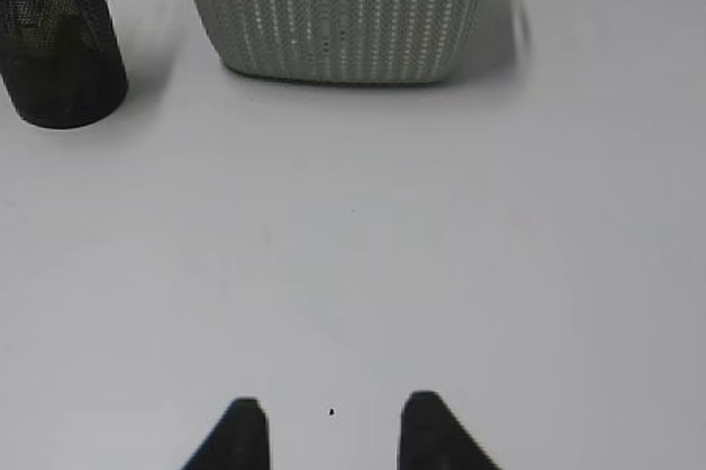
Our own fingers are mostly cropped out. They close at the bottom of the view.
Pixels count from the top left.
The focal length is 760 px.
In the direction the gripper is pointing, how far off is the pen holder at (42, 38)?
About 37.5 cm

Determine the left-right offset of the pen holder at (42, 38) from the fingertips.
Left 16.4 cm

